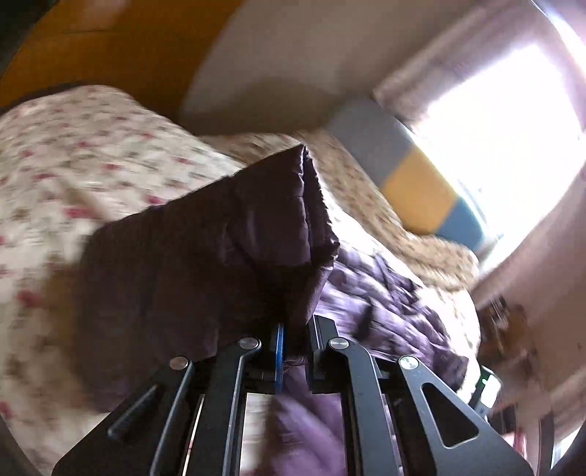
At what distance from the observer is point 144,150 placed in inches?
11.99

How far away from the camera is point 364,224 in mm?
986

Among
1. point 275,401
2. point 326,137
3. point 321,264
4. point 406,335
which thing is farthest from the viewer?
point 326,137

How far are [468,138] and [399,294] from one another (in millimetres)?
1346

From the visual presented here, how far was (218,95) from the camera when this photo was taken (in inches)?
42.82

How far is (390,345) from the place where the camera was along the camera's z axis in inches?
11.54

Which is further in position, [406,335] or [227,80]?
[227,80]

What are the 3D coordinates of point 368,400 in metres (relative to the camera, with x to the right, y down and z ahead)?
(0.021, 0.043, 0.050)

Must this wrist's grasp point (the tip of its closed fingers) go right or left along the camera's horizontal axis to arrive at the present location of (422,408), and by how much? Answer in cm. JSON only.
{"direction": "right", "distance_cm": 3.6}

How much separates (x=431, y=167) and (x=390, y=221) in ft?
1.182

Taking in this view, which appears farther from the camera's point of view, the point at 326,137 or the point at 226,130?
the point at 226,130

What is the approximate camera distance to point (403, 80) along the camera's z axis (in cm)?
79.1

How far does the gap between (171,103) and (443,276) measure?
1892 millimetres

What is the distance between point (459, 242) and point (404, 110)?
2.553 ft

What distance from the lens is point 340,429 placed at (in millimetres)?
155

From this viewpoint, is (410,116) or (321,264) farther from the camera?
(410,116)

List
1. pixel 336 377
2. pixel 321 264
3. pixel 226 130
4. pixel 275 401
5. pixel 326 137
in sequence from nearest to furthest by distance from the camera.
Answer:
1. pixel 336 377
2. pixel 321 264
3. pixel 275 401
4. pixel 326 137
5. pixel 226 130

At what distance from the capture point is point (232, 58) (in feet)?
3.028

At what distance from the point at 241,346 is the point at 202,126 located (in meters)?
1.479

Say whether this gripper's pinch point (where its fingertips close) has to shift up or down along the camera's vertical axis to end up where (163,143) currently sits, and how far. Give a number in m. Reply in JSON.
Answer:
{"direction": "up", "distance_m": 0.224}

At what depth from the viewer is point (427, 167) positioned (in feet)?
2.947

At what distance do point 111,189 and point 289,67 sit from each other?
1123 millimetres

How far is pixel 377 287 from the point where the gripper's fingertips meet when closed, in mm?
284

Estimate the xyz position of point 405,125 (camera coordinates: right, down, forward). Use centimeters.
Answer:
(56.8, -60.5, 92.1)

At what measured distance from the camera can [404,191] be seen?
0.944m

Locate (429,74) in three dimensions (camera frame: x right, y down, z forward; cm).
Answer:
(68.2, -85.6, 72.9)

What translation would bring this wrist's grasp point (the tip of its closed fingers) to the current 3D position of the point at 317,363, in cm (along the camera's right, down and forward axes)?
(0.9, 0.7, -5.7)
